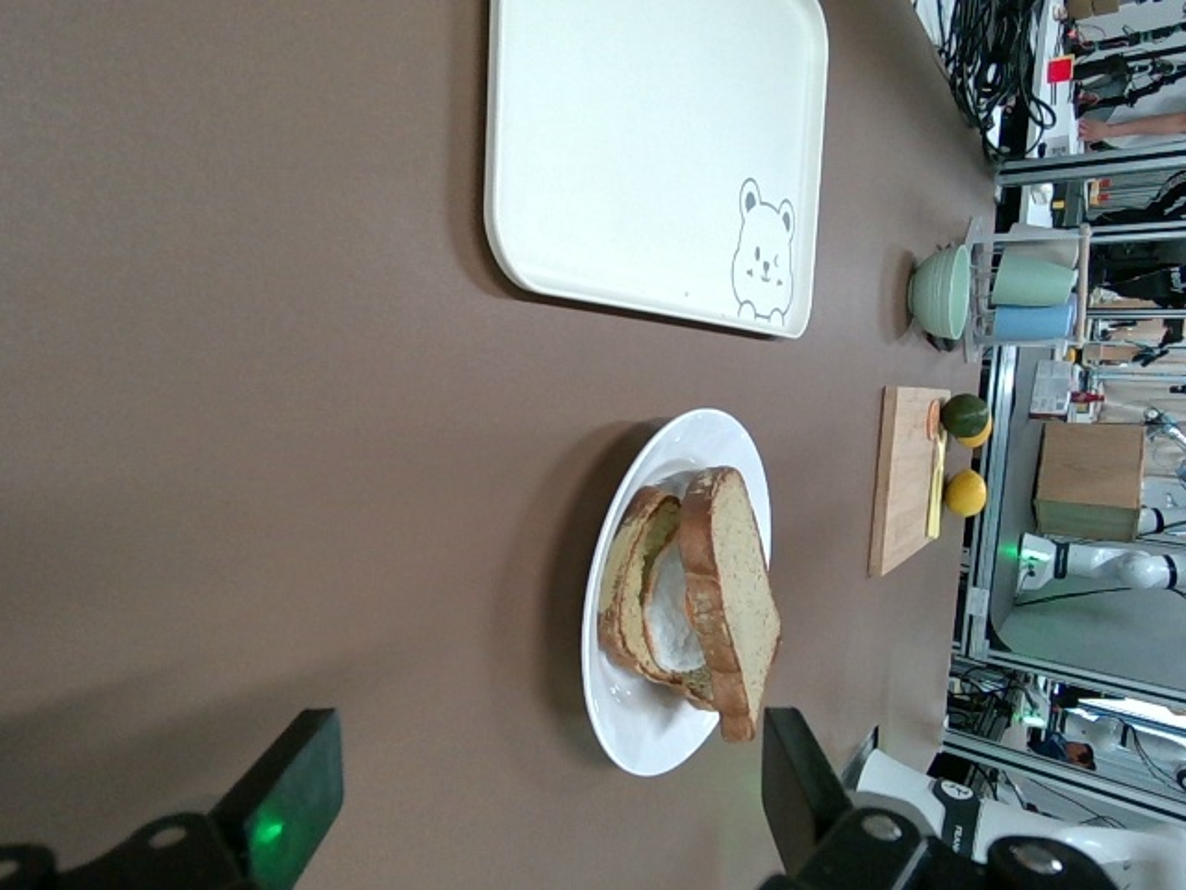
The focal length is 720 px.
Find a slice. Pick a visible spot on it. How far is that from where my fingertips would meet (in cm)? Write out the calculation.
Where the fingertips would meet: pixel (554, 724), depth ≈ 16.4 cm
Slice: pixel (731, 601), depth ≈ 40.3 cm
Forward = object depth - fingertip depth = 40.3 - 16.4 = 23.9 cm
Right of the fingertips ≈ 8.4 cm
Down from the fingertips ≈ 2.1 cm
Straight-line distance = √(forward² + right² + down²) = √(23.9² + 8.4² + 2.1²) = 25.4 cm
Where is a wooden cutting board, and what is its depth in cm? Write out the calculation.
Pixel: (903, 453)
Edge pixels: (902, 561), (917, 387)
Size in pixels = √((917 - 902)² + (561 - 387)²) = 175 px
True size ≈ 23.4 cm
Distance = focal length · true size / size in pixels = 720 · 23.4 / 175 = 96.3 cm
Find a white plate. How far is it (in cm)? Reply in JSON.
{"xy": [649, 731], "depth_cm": 43.4}
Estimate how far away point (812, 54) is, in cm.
57.7
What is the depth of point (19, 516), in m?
0.190
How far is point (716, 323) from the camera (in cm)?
47.1
